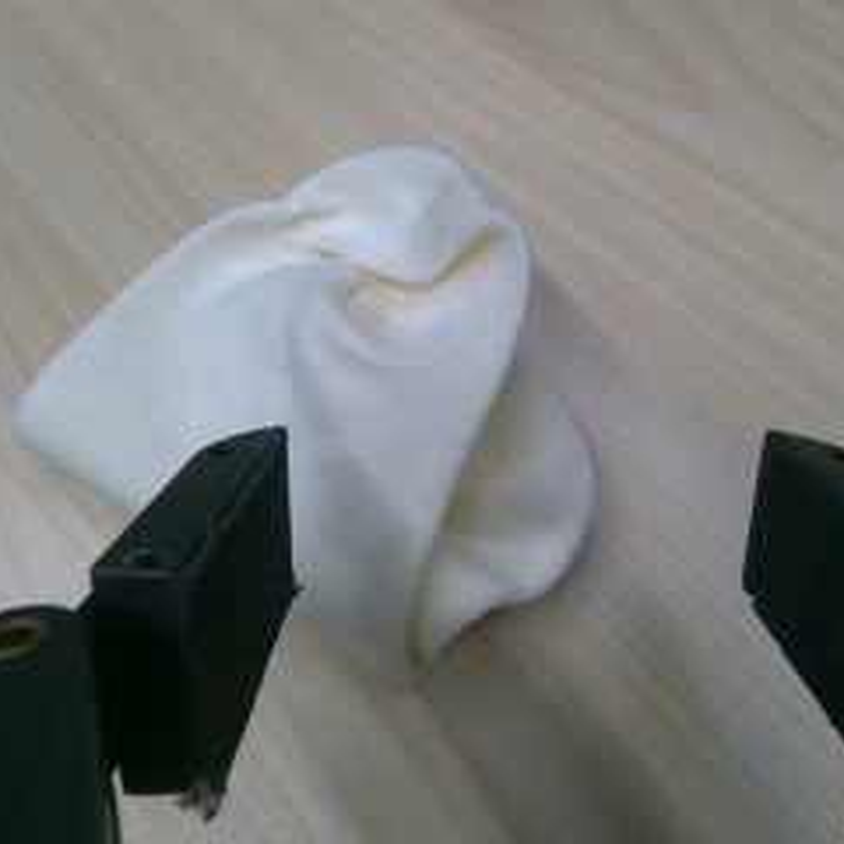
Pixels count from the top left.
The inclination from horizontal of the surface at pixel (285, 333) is 18°.
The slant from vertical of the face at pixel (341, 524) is 64°.
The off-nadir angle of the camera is 26°.
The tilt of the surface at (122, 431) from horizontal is 9°.
